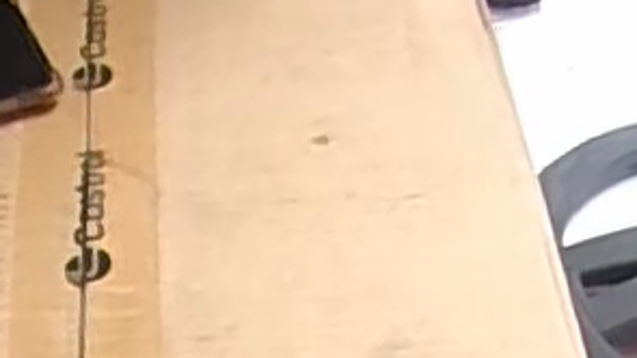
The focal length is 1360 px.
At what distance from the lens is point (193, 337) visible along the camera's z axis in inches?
21.31

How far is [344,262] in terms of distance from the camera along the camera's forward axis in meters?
0.572

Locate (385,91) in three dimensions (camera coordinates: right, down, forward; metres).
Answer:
(0.032, -0.042, 0.655)

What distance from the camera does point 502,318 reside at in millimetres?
556

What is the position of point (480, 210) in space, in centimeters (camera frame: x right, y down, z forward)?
(7.1, 1.4, 59.7)

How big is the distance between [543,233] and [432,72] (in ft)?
0.381

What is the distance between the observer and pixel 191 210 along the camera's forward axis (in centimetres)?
59.1

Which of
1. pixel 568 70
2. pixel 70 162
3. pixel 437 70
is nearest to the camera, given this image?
pixel 70 162

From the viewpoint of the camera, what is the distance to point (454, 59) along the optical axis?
0.675 meters

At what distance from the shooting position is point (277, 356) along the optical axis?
532 mm

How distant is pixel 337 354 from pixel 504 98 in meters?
0.186

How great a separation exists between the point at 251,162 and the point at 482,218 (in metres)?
0.107

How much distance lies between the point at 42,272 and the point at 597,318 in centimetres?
68.8

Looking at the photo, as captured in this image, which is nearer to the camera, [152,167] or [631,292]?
[152,167]

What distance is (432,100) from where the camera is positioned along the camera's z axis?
2.138 feet

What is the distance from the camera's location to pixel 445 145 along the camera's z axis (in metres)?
0.625

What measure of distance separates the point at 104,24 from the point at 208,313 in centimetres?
19.0

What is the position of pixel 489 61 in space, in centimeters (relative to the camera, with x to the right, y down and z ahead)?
(8.6, -5.9, 68.9)

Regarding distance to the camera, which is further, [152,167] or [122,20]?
[122,20]

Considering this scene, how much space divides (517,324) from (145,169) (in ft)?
0.583

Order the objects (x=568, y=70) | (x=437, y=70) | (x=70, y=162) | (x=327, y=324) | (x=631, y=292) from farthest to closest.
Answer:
1. (x=568, y=70)
2. (x=631, y=292)
3. (x=437, y=70)
4. (x=70, y=162)
5. (x=327, y=324)

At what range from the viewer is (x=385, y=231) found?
1.929 ft

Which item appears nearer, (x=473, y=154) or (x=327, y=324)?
(x=327, y=324)
